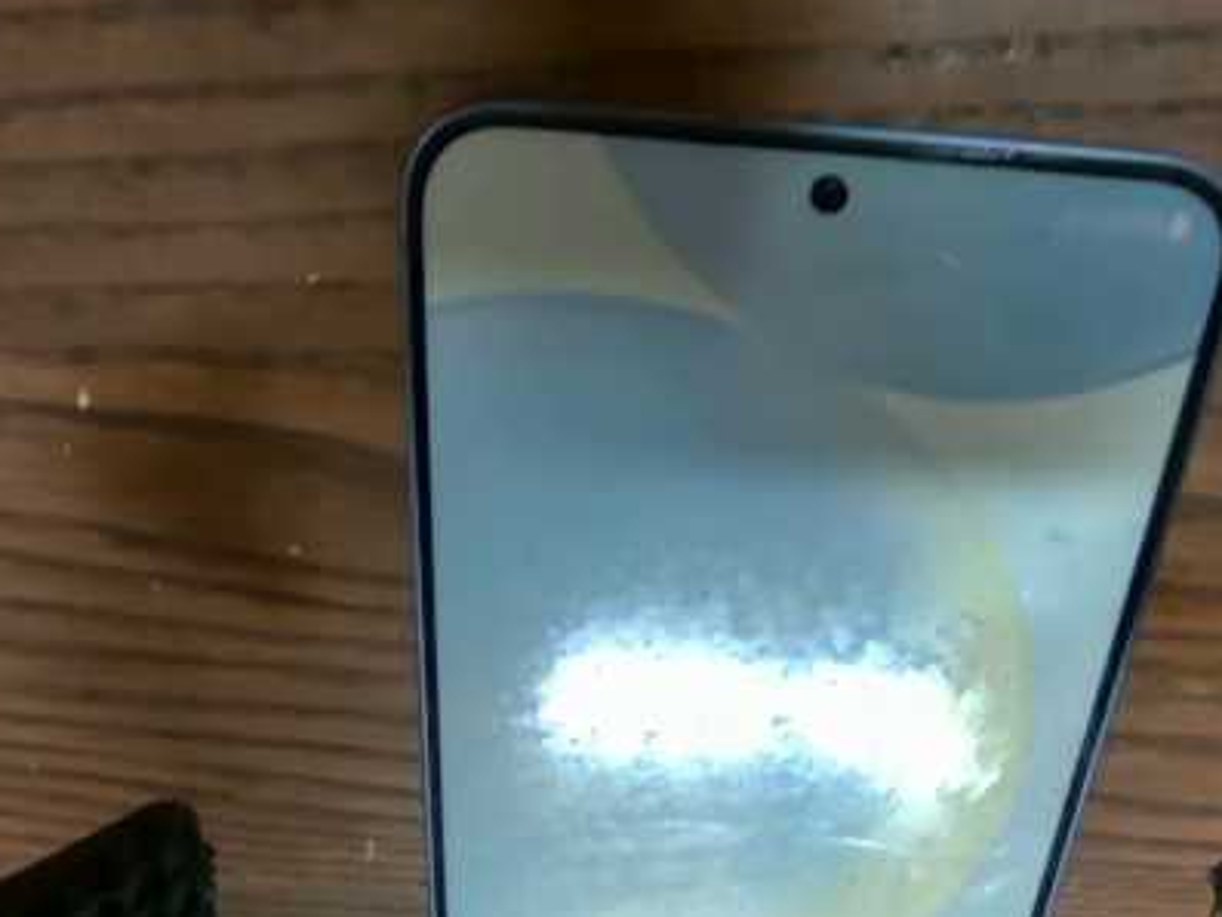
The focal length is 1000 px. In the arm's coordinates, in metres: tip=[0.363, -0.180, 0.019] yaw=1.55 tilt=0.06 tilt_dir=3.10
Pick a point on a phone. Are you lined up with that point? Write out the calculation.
Phone: at (752, 567)
Spot straight below the gripper: (683, 741)
Error right in the image ≈ 0.008 m
Error up in the image ≈ 0.022 m
Image right, in the arm's axes = (cos(yaw), sin(yaw)) = (cos(1.55), sin(1.55)) = (0.021, 1.000)
Image up, in the arm's axes = (-sin(yaw), cos(yaw)) = (-1.000, 0.021)
Move = error right * image right + error up * image up = 0.008 * (0.021, 1.000) + 0.022 * (-1.000, 0.021) = (-0.022, 0.008) m
Target = tip + move = (0.363, -0.180) + (-0.022, 0.008) = (0.341, -0.172) m
Length of the move = sqrt((-0.022)^2 + 0.008^2) = 0.023 m
Lined up (within 0.02 m)? 0.023 >= 0.02, so no
